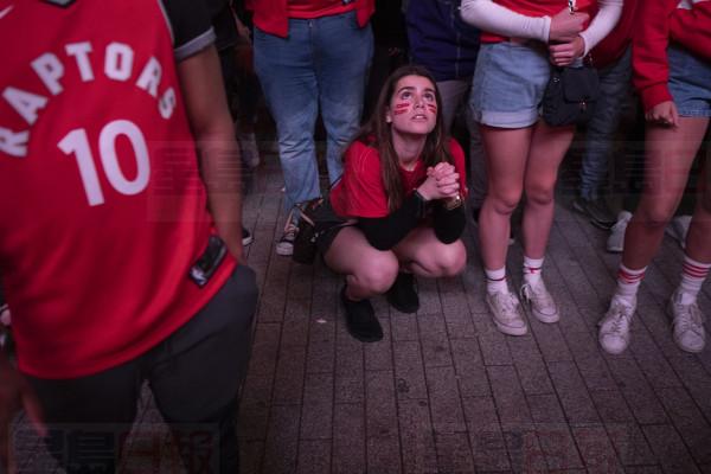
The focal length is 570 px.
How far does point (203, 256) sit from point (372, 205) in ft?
3.49

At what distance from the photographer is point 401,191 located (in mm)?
2141

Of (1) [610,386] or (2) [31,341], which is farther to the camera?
(1) [610,386]

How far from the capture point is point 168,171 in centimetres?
102

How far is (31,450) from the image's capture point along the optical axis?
6.26 ft

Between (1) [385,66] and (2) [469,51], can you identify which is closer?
(2) [469,51]

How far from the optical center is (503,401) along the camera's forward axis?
6.81ft

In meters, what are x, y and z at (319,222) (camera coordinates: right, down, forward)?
(-0.15, -0.06, 2.35)

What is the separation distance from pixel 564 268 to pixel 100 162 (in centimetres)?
245

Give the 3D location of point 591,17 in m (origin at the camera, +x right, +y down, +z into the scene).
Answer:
(0.85, -0.79, 2.07)

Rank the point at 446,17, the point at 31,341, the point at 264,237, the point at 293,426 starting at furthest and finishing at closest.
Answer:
the point at 264,237
the point at 446,17
the point at 293,426
the point at 31,341

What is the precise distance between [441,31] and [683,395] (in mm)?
1811

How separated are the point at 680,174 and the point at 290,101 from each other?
65.7 inches

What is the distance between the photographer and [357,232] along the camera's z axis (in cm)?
228

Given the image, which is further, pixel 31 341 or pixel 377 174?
pixel 377 174

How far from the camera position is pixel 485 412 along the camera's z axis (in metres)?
2.02

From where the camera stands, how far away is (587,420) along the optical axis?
1.99 metres

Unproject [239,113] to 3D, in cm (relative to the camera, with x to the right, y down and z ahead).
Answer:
(-79, -85, 391)

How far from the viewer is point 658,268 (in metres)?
2.83

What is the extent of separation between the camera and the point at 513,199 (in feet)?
7.45

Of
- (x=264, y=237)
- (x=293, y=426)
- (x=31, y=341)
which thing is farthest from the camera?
(x=264, y=237)

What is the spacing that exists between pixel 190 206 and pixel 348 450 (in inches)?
45.0

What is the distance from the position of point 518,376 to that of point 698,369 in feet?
2.30
